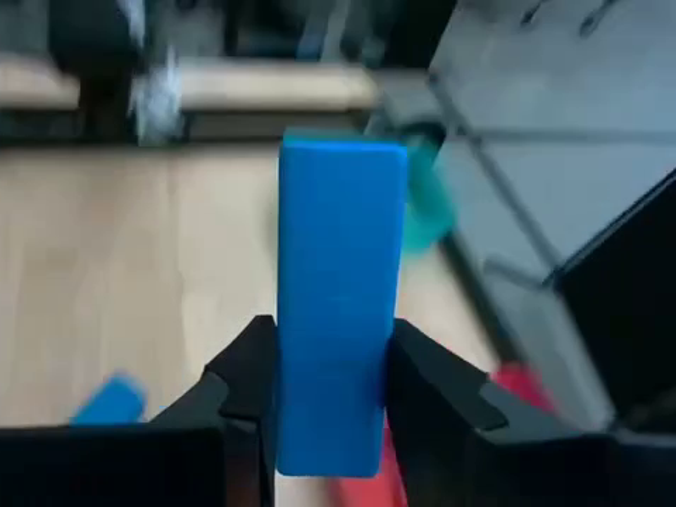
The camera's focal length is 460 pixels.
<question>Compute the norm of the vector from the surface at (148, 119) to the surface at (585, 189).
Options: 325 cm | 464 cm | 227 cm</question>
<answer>227 cm</answer>
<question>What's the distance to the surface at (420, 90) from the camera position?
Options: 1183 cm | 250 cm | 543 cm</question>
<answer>250 cm</answer>
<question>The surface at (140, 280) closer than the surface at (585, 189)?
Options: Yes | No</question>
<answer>Yes</answer>
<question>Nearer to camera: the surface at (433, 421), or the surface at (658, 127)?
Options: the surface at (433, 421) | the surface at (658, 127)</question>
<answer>the surface at (433, 421)</answer>
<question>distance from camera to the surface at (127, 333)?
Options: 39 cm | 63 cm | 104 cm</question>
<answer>39 cm</answer>
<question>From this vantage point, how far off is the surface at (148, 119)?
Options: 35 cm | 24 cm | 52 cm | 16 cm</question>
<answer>52 cm</answer>
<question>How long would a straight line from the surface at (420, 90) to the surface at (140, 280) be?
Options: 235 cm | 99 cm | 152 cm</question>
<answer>235 cm</answer>
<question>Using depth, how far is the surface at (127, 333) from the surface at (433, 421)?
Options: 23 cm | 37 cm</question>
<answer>37 cm</answer>
